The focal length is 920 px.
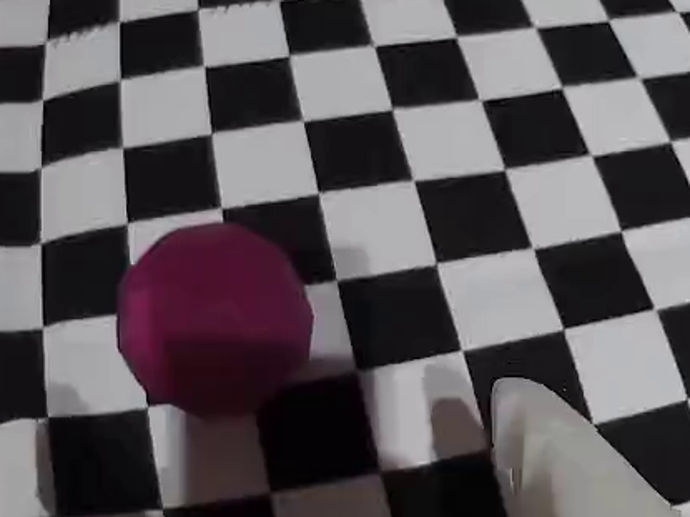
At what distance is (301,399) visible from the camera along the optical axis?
0.555 feet

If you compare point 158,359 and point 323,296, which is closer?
point 158,359

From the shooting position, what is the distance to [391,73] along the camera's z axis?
0.21 metres

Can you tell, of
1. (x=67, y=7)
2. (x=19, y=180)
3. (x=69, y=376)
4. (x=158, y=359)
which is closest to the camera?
(x=158, y=359)

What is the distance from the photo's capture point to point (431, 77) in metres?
0.21

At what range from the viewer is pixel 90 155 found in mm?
196

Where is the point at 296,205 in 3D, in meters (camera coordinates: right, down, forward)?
(-0.010, -0.011, 0.190)

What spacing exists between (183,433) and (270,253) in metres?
0.04

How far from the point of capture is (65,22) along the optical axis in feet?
0.72

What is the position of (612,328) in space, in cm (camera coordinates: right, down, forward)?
(5.3, 1.4, 17.5)

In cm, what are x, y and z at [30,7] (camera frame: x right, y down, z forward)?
(-8.5, -6.6, 22.1)

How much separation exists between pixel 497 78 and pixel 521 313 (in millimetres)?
61

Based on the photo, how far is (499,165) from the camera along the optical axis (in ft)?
0.64

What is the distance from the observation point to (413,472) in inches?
6.37

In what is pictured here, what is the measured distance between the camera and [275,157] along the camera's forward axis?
7.71 inches

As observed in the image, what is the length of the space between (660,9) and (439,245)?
95 millimetres

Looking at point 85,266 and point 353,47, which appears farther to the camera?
point 353,47

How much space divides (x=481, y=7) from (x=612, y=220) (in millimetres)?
68

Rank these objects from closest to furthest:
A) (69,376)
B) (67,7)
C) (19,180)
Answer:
(69,376), (19,180), (67,7)

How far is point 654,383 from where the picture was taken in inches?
6.64

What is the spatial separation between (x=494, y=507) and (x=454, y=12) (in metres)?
0.12

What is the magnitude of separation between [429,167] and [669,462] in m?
0.08

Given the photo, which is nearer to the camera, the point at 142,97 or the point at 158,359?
the point at 158,359
